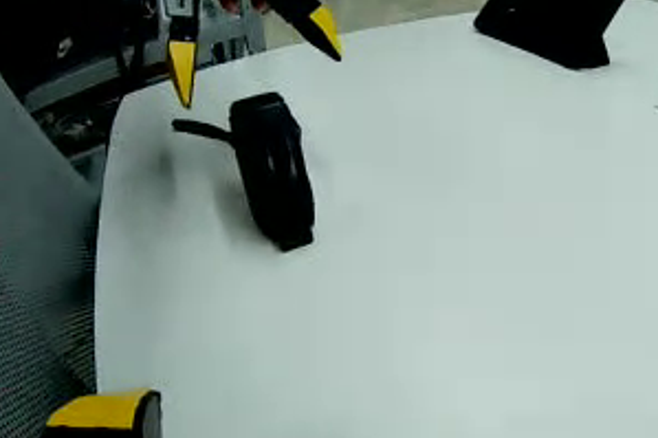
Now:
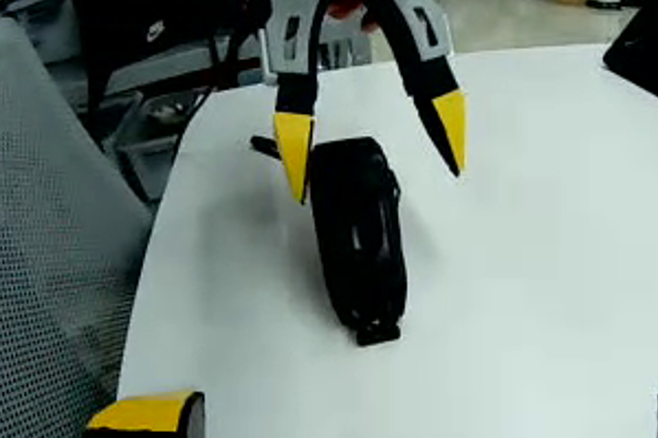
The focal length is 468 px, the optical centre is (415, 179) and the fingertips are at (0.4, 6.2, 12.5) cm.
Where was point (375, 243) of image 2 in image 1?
[285, 164]
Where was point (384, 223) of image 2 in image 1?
[289, 150]
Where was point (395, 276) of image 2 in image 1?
[304, 196]
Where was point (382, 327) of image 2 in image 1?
[298, 237]
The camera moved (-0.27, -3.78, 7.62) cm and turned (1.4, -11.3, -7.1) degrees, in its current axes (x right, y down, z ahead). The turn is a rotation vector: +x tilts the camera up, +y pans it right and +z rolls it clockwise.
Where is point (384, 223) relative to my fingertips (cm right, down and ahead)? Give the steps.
In image 1: (289, 150)
Lens distortion: small
Without the rotation = (289, 150) rotated by (-1.4, 11.3, 7.1) degrees = (388, 153)
Parallax in y = 153 − 223 = -70 px
Pixels from centre = 153 − 179 = -26 px
Depth = (focal length × move down − pixels from centre × move ahead) / parallax = (468 × (-3.78) − (-26) × 7.62) / (-70) = (-1769.04 − (-198.12)) / (-70) = -1570.92 / (-70) = 22.4 cm
Right of the camera = (x − centre x) × depth / focal length = (384 − 415) × 22.4 / 468 = -1.5 cm
Down from the camera = (y − centre y) × depth / focal length = (223 − 179) × 22.4 / 468 = 2.1 cm
Offset = (right, down, depth) − fingertips = (-1.5, 2.1, 22.4) − (0.4, 6.2, 12.5) = (-1.9, -4.1, 9.9) cm
Is that point where the fingertips would close? no
